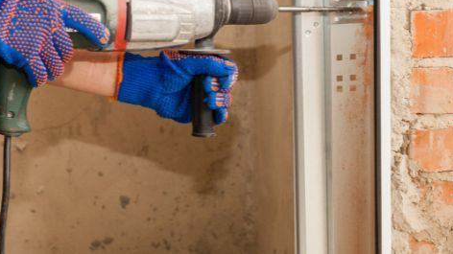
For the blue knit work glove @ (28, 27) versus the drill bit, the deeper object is the drill bit.
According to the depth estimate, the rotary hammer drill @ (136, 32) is 108 centimeters from the camera.
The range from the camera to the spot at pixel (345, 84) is 119 centimeters.
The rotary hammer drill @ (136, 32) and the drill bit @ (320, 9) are 28 centimeters apart.
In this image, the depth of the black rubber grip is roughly 120 centimeters.
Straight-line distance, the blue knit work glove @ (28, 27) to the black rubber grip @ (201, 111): 31 centimeters.
